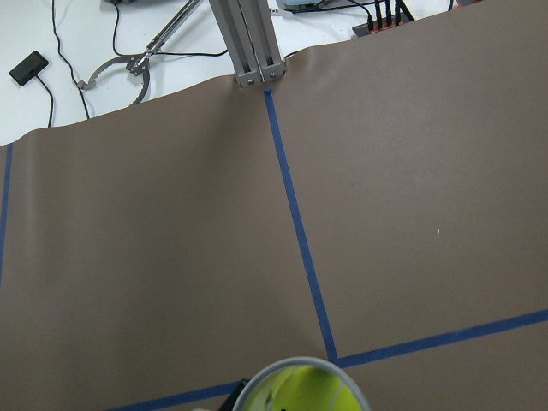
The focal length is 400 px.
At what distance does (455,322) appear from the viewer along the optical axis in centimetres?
39.5

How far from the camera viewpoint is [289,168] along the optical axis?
19.61 inches

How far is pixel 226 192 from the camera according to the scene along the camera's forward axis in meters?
0.50

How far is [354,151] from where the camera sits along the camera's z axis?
48.9 centimetres

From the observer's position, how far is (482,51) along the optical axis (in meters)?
0.51

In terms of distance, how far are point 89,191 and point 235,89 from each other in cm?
24.7

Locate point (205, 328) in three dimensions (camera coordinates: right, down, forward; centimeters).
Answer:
(-7.5, 13.7, 44.2)

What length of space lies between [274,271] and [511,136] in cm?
31.5

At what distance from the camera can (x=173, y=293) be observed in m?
0.47

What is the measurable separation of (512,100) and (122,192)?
19.84 inches

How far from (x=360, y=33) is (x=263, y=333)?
509 mm

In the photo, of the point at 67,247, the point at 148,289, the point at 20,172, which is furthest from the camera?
the point at 20,172

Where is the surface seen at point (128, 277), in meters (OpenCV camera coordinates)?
(-0.177, 0.089, 0.485)

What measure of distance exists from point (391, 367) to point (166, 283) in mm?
265

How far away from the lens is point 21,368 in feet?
1.53

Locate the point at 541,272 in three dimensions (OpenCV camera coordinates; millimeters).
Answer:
(270, 68, 397)

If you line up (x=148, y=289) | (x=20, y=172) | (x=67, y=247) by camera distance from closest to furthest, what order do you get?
(x=148, y=289) → (x=67, y=247) → (x=20, y=172)

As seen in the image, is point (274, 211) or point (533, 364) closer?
point (533, 364)

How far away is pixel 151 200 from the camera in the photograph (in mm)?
520

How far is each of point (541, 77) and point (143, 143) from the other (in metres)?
0.52

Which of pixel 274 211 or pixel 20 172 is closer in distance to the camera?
pixel 274 211

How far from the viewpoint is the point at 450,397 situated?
14.63 inches
